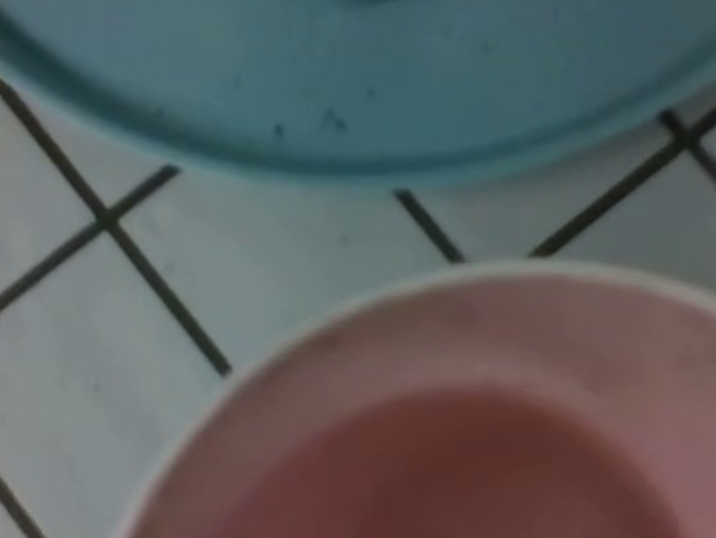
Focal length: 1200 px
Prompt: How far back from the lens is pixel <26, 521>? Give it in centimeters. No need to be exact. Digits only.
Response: 22

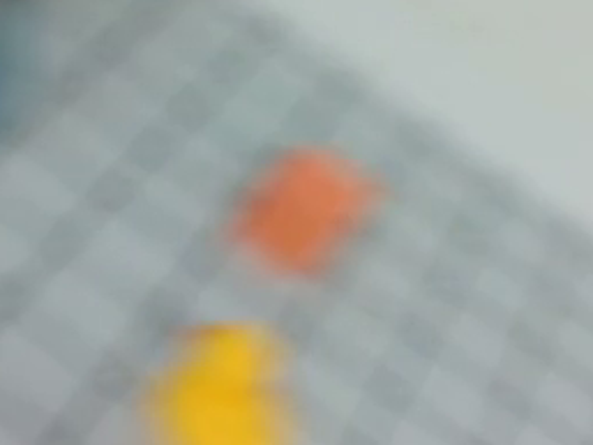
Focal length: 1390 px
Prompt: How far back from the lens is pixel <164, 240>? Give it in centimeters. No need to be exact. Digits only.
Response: 53

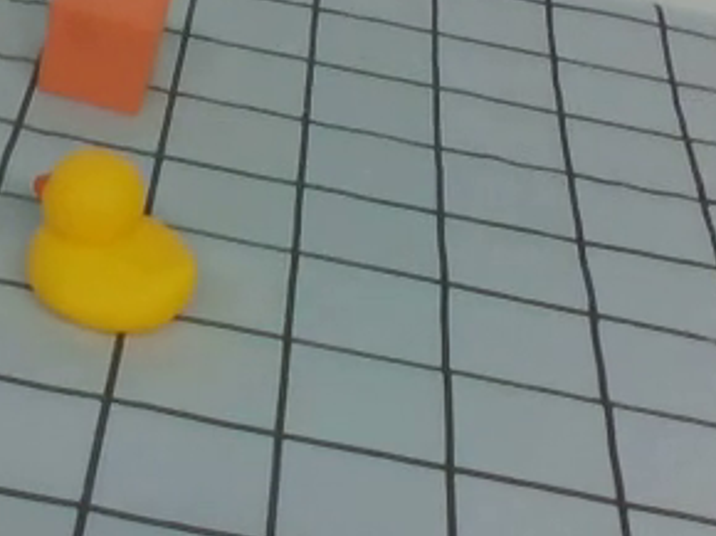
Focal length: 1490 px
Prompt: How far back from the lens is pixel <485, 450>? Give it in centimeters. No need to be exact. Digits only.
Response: 40

